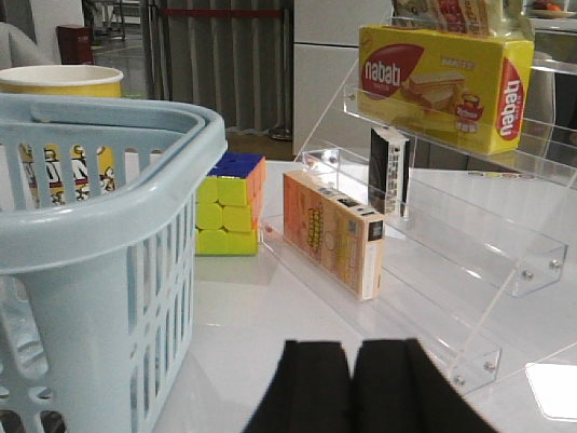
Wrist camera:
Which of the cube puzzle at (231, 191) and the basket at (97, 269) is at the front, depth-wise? The basket
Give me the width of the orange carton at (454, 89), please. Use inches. ~3.6 inches
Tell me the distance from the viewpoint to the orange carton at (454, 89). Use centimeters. ~46.6 centimeters
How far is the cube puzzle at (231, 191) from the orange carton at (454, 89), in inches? ~9.4 inches
